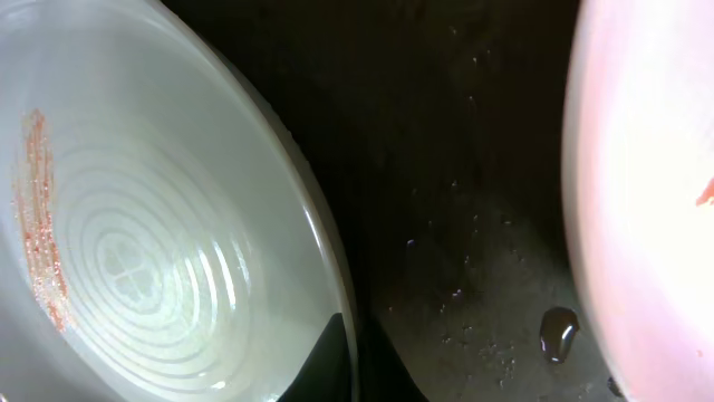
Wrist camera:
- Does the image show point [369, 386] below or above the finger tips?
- In the image, point [369, 386] is below the finger tips.
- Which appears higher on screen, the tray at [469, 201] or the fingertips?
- The tray at [469, 201] is higher in the 2D image.
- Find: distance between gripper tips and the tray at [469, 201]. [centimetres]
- The gap from the gripper tips to the tray at [469, 201] is around 4.5cm.
